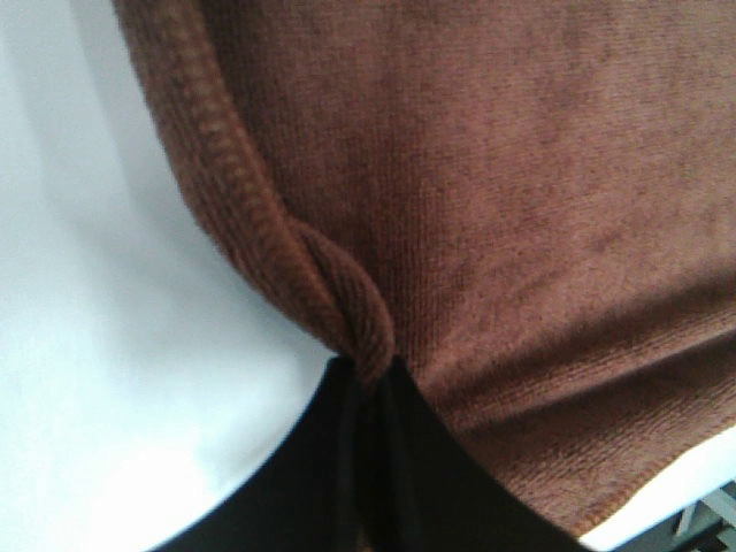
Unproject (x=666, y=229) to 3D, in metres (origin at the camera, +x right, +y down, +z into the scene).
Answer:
(0.091, -0.007, 0.173)

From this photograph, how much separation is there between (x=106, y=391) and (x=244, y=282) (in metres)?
0.033

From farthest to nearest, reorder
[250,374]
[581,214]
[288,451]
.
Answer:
[581,214] > [250,374] > [288,451]

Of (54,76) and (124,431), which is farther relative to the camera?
(124,431)

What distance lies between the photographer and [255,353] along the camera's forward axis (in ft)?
0.402

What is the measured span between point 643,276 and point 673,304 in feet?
0.069

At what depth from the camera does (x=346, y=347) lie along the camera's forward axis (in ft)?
0.376

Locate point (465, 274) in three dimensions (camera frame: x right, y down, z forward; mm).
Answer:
(24, 6, 138)

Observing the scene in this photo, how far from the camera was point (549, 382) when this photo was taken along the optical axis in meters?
0.168

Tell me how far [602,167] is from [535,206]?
23 mm

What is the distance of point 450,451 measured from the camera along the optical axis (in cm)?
8.2

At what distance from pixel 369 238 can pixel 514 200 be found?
40mm

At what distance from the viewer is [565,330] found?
0.549 ft

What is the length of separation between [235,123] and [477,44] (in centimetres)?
5.6

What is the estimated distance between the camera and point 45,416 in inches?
4.18

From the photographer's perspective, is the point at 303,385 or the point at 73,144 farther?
the point at 303,385

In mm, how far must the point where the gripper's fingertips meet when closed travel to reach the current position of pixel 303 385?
18

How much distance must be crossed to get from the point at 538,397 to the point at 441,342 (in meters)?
0.046

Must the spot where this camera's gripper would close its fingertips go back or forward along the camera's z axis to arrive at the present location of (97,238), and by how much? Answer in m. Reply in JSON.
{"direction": "back", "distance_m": 0.022}

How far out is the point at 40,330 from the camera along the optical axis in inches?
3.93

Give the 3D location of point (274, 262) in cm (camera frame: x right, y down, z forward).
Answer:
(-1.7, 0.2, 10.7)

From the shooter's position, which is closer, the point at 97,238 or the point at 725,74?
the point at 97,238

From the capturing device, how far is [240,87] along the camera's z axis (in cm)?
10.6

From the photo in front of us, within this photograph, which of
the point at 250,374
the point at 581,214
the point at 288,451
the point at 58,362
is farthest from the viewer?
the point at 581,214

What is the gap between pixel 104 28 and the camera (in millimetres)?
88

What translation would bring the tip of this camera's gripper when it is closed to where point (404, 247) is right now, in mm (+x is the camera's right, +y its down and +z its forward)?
(9, -32, 7)

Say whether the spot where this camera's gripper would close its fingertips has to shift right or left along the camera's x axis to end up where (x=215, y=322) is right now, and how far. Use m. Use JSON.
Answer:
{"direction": "left", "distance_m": 0.030}
